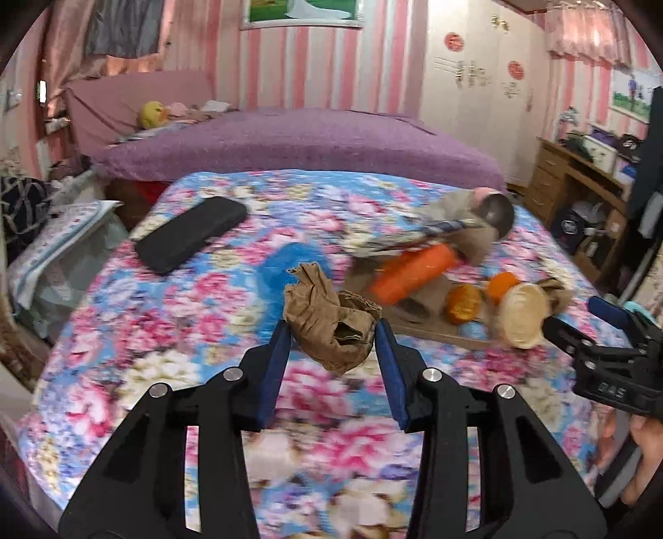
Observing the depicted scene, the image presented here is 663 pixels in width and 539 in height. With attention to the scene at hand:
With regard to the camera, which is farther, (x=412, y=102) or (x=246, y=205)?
(x=412, y=102)

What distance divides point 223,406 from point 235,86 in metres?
3.147

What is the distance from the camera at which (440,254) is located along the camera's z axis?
6.98 inches

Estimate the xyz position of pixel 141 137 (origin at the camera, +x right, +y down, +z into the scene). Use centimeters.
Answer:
(-111.7, -74.7, 106.3)

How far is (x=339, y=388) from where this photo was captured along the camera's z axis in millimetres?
160

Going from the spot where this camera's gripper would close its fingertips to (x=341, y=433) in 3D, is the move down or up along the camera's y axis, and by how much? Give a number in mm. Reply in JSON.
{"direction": "down", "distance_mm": 63}

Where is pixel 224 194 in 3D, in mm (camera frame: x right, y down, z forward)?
(-166, -109, 366)

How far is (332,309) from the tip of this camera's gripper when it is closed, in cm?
1.9

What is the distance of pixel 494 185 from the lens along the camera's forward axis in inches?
37.00

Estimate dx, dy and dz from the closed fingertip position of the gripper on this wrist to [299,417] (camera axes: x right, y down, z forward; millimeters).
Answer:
(-19, 56, 1)

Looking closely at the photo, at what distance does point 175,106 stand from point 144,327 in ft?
7.166

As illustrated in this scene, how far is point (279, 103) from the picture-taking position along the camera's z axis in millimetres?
2392

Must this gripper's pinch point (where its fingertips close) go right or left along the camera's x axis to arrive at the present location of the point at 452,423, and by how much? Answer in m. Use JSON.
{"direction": "right", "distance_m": 0.032}

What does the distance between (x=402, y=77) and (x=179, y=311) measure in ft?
9.928

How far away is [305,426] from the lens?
0.127m

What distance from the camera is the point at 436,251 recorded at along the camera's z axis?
0.179 meters

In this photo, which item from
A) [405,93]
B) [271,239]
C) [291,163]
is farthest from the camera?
[405,93]

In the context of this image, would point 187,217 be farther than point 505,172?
No

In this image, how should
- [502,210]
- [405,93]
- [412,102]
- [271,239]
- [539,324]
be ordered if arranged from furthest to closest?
[405,93] > [412,102] > [502,210] > [271,239] > [539,324]

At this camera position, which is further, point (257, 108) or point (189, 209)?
point (257, 108)

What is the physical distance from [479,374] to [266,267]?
18.9 cm

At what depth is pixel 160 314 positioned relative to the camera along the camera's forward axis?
18.7cm

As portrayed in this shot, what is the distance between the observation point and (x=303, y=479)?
10.9 cm

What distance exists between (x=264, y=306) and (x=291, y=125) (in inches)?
46.92

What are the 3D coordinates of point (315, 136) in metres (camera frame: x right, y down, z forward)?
(-0.061, -0.506, 0.927)

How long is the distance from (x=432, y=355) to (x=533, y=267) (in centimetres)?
23.8

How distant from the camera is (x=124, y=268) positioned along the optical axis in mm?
225
